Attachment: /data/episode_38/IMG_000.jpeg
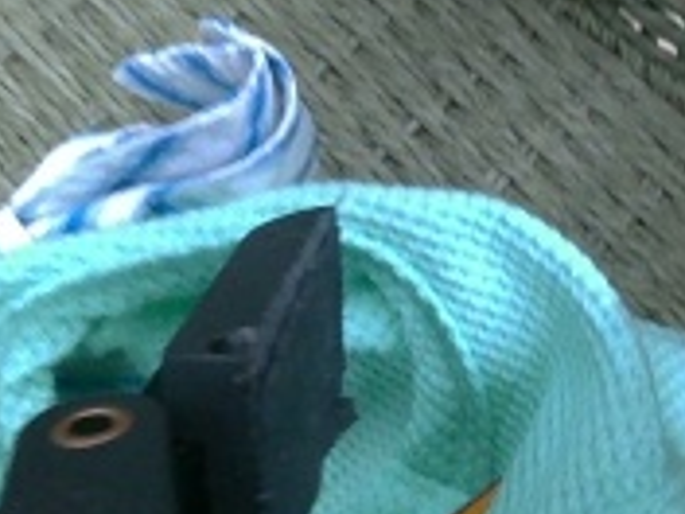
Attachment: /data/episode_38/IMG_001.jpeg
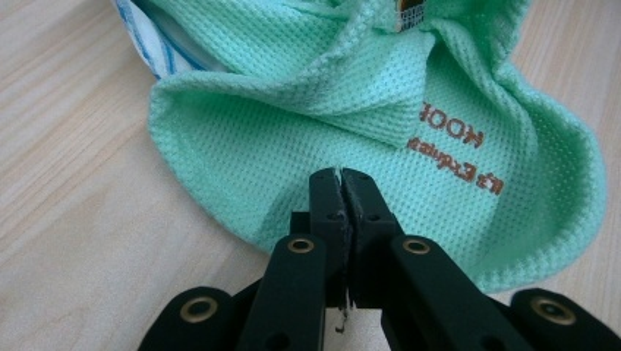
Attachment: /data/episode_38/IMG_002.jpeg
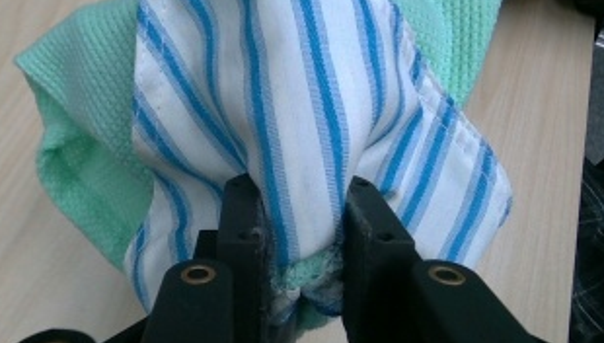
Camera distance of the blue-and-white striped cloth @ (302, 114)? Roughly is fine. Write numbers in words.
eighty-nine millimetres
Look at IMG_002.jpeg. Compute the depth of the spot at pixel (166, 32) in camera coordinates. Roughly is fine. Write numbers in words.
one hundred one millimetres
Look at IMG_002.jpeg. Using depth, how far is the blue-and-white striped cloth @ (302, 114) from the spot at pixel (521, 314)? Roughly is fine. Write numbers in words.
two hundred nine millimetres
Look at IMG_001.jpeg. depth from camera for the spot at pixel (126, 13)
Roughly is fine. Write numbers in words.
one hundred one millimetres
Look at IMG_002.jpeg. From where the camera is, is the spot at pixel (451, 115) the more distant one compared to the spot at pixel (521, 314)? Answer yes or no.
no
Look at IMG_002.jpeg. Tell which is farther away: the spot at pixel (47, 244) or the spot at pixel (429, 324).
the spot at pixel (47, 244)
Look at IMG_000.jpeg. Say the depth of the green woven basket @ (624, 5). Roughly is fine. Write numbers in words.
one hundred seventy millimetres
